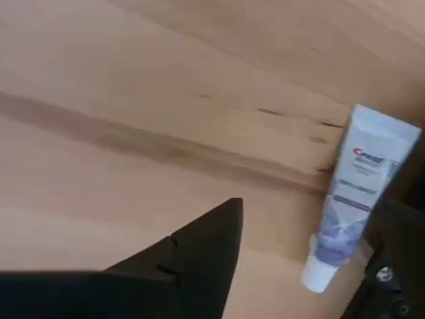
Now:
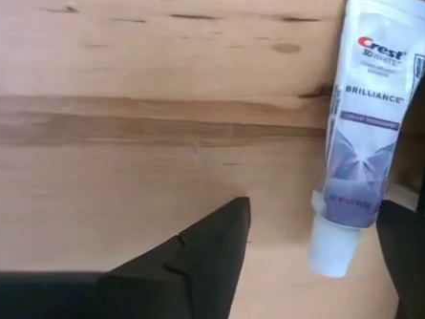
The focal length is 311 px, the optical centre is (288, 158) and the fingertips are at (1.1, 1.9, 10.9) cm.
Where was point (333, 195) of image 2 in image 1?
[322, 244]
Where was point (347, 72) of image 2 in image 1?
[342, 170]
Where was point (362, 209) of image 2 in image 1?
[339, 255]
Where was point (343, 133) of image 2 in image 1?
[334, 208]
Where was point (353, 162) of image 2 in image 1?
[337, 227]
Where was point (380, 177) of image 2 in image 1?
[353, 238]
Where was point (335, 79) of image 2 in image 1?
[335, 172]
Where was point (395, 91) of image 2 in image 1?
[372, 186]
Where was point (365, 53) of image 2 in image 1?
[356, 158]
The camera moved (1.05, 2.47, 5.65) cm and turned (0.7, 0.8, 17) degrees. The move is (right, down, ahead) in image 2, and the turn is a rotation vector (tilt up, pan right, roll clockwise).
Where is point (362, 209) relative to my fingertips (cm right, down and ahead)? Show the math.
Same point in image 1: (339, 255)
Lens distortion: small
With the camera's turn undone = (339, 255) rotated by (-0.7, -0.8, -17) degrees = (361, 240)
Parallax in y = 240 - 209 = 31 px
Pixels from centre = 240 - 158 = 82 px
Depth = (focal length * move down - pixels from centre * move ahead) / parallax = (311 * 2.47 - 82 * 5.65) / 31 = (768.17 - 463.3) / 31 = 304.87 / 31 = 9.8 cm
Right of the camera = (x - centre x) * depth / focal length = (362 - 288) * 9.8 / 311 = 2.3 cm
Down from the camera = (y - centre y) * depth / focal length = (209 - 158) * 9.8 / 311 = 1.6 cm
From the fingertips = (right, down, depth) - fingertips = (2.3, 1.6, 9.8) - (1.1, 1.9, 10.9) = (1.2, -0.3, -1.1) cm
If I closed now, would that point be between the fingertips? yes
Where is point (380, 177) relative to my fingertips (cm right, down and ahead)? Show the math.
Same point in image 1: (353, 238)
Lens distortion: small
With the camera's turn undone = (353, 238) rotated by (-0.7, -0.8, -17) degrees = (370, 220)
Parallax in y = 220 - 177 = 43 px
Pixels from centre = 220 - 158 = 62 px
Depth = (focal length * move down - pixels from centre * move ahead) / parallax = (311 * 2.47 - 62 * 5.65) / 43 = (768.17 - 350.3) / 43 = 417.87 / 43 = 9.7 cm
Right of the camera = (x - centre x) * depth / focal length = (380 - 288) * 9.7 / 311 = 2.9 cm
Down from the camera = (y - centre y) * depth / focal length = (177 - 158) * 9.7 / 311 = 0.6 cm
From the fingertips = (right, down, depth) - fingertips = (2.9, 0.6, 9.7) - (1.1, 1.9, 10.9) = (1.8, -1.3, -1.2) cm
If I closed now, would that point be between the fingertips? maybe
